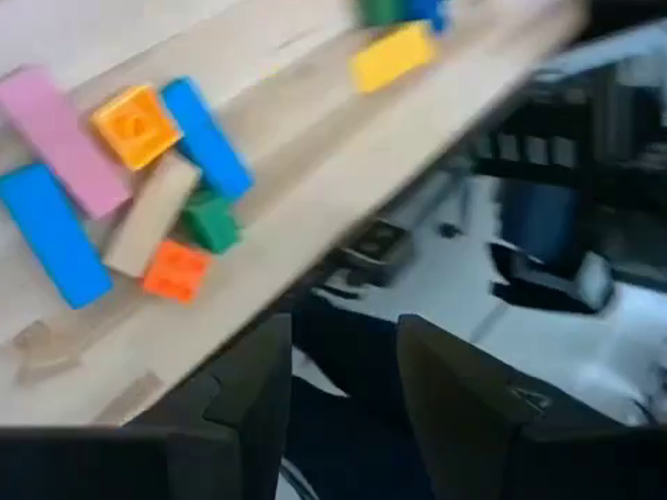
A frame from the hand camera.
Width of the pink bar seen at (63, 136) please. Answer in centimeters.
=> The pink bar seen at (63, 136): about 2.6 cm.
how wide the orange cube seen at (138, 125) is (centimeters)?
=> 3.4 cm, roughly.
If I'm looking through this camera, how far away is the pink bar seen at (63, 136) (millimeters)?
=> 216 mm.
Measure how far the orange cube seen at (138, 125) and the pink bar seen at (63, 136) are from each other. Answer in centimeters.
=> Best guess: 3.5 cm.
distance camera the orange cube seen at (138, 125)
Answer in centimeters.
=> 23.2 cm or so.
